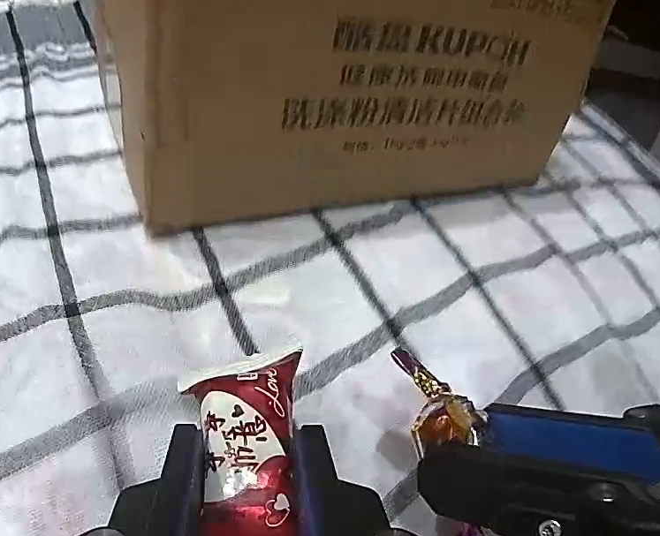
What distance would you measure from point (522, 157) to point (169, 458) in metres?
0.26

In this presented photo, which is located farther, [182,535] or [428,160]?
[428,160]

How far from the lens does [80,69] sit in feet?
1.06

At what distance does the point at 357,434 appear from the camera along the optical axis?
17.6 cm

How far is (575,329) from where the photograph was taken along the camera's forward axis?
239 mm

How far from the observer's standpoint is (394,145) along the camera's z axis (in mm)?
241

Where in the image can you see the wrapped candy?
(436, 411)

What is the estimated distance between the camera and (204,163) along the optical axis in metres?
0.20

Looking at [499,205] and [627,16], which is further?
[627,16]

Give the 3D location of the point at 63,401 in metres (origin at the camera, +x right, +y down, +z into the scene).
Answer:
(-0.087, 0.043, 0.158)

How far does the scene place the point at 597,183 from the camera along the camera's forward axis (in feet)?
1.15

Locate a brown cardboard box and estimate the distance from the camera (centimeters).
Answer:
[343, 57], 19.5 centimeters

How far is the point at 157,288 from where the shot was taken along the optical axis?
202 millimetres

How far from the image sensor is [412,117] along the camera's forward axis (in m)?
0.23

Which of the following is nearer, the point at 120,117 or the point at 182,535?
the point at 182,535

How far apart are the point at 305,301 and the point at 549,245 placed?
0.15 metres

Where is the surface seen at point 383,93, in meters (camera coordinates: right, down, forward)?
(0.023, -0.072, 0.216)

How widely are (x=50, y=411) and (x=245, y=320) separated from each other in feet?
0.26

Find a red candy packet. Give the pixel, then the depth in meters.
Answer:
(250, 450), 0.113 meters

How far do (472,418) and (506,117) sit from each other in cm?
17.3
